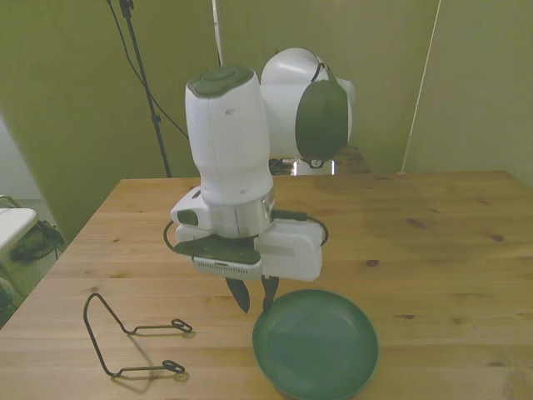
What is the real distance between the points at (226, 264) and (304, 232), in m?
0.127
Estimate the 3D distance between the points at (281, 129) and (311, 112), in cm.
4.1
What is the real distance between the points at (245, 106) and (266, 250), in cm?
18.3
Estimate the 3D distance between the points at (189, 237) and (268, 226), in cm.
11.8
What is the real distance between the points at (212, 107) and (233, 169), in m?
0.065
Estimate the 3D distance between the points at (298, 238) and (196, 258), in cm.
16.0
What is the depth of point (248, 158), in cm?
33.3
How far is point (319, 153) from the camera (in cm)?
38.7
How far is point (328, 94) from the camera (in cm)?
36.6
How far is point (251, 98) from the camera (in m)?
0.315
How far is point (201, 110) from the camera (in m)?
0.311
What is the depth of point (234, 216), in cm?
36.1
